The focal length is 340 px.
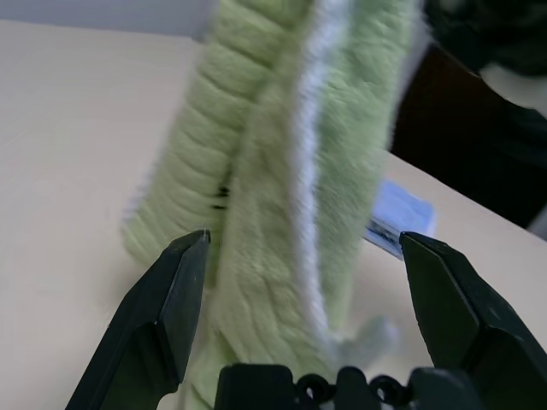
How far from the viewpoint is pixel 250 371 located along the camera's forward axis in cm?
6.3

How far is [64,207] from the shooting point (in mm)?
370

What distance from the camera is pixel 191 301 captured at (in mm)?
98

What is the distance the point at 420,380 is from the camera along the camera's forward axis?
0.198 feet

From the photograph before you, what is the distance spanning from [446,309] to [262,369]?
0.053 m

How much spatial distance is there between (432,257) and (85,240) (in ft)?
1.126

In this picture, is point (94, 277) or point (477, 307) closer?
point (477, 307)

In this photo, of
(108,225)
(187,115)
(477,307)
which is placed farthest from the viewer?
(108,225)

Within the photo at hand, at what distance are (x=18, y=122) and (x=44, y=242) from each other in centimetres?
25.1

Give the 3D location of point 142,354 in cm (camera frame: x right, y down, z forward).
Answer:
(-2.8, 3.2, 7.2)

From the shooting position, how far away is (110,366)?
62 millimetres

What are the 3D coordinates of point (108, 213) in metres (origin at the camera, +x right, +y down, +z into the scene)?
(-0.188, 0.006, 0.383)

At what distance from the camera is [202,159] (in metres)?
0.177

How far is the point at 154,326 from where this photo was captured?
7.2 centimetres

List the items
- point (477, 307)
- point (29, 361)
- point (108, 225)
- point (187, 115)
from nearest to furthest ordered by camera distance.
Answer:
point (477, 307) → point (187, 115) → point (29, 361) → point (108, 225)

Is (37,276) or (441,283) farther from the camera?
(37,276)

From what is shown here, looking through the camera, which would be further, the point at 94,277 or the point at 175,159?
the point at 94,277

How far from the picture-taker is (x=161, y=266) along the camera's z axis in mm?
89

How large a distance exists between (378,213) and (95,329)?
0.371 metres

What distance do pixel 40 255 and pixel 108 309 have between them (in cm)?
9.0

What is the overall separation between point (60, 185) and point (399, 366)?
42.6 cm

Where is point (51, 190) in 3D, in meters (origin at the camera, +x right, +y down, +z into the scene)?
(-0.257, -0.021, 0.386)

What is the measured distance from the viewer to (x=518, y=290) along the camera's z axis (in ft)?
1.646
